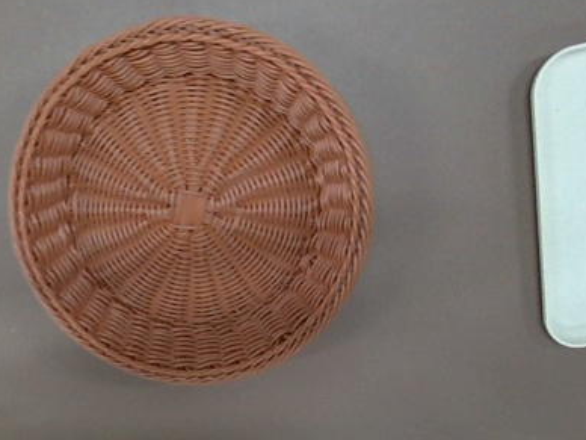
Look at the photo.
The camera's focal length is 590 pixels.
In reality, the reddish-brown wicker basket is 29 centimetres wide.
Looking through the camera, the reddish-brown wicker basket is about 51 centimetres away.
